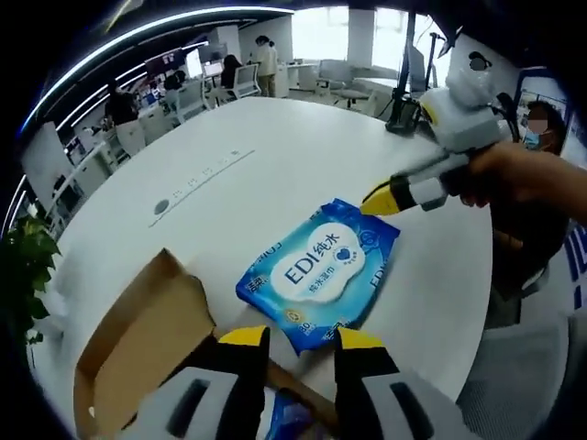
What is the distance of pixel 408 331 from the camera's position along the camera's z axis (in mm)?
187

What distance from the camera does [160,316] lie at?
15.9 cm

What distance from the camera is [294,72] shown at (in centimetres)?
308.4

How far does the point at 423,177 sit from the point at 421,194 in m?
0.015

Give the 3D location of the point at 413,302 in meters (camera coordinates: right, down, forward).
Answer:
(0.140, 0.080, 0.208)

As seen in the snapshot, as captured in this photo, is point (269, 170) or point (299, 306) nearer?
point (299, 306)

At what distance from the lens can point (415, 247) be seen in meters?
0.254

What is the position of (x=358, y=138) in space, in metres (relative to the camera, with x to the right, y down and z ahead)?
(0.147, -0.265, 0.447)

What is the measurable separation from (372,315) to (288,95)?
4.297 meters

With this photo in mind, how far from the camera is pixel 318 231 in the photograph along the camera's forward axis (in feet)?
0.738

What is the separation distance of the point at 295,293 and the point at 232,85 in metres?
2.891

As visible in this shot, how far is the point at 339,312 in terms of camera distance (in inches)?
6.60

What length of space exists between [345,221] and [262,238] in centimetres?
11.6

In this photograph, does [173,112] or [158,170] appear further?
[173,112]

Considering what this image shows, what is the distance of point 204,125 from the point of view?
58.4cm

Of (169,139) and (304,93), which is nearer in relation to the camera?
(169,139)

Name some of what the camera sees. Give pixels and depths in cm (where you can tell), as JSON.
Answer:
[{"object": "brown cardboard shoe box", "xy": [138, 348]}, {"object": "white round table", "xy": [275, 165], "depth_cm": 37.3}]

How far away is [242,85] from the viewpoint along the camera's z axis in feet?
6.432
